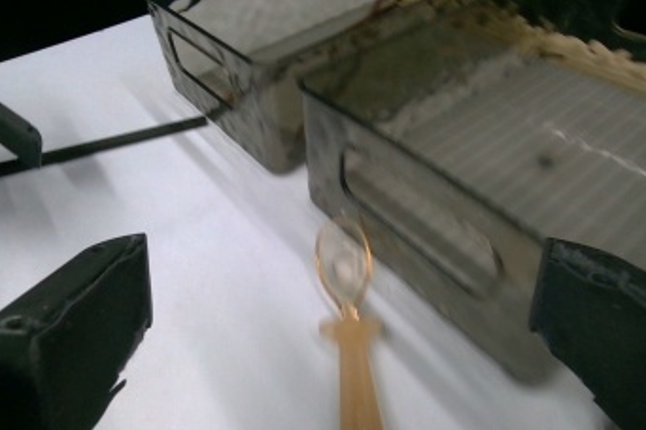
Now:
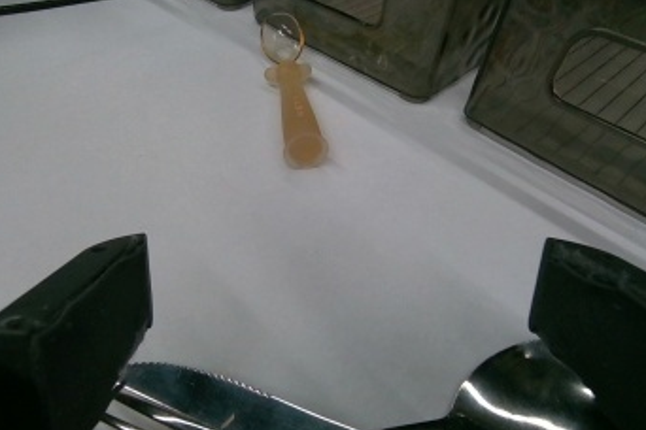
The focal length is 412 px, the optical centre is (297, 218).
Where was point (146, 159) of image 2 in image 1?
out of view
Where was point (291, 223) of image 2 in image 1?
out of view
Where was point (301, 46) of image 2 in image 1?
[367, 263]
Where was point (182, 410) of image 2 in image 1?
out of view
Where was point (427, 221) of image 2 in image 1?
out of view
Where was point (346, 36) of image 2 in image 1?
[430, 279]
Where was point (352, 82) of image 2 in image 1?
[435, 335]
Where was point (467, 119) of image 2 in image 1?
out of view
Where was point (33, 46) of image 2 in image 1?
[56, 233]
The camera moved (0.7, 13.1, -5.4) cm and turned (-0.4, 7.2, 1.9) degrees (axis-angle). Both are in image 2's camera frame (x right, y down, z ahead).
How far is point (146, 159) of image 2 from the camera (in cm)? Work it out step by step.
Same point in image 1: out of view, so can't triangulate
Depth by eye ≈ 20.1 cm
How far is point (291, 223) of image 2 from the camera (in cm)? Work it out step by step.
Same point in image 1: out of view, so can't triangulate
Depth by eye ≈ 17.3 cm
